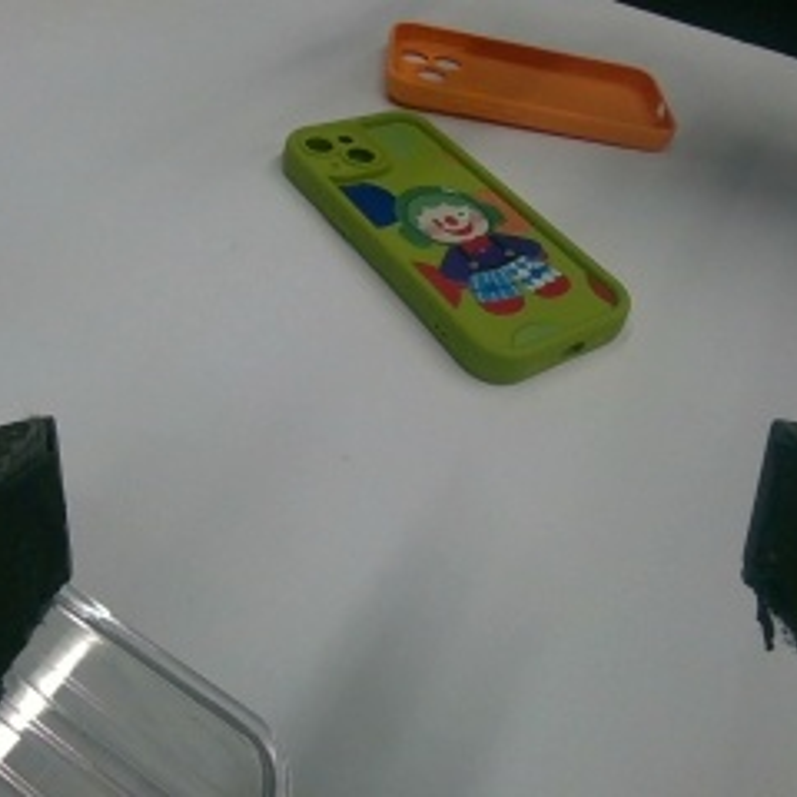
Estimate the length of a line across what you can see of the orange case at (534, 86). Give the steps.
Actual size ≈ 15.1 cm
Edges: (390, 60), (668, 111)
Apparent size = √((668 - 390)² + (111 - 60)²) = 283 px
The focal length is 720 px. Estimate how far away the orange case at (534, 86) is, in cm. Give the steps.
Depth = focal length · actual size / apparent size = 720 · 15.1 / 283 = 38.4 cm
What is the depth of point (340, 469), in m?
0.216
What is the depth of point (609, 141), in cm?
36.6
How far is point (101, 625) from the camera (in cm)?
17.5
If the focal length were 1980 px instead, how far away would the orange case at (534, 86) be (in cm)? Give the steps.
Depth = focal length · actual size / apparent size = 1980 · 15.1 / 283 = 105.6 cm
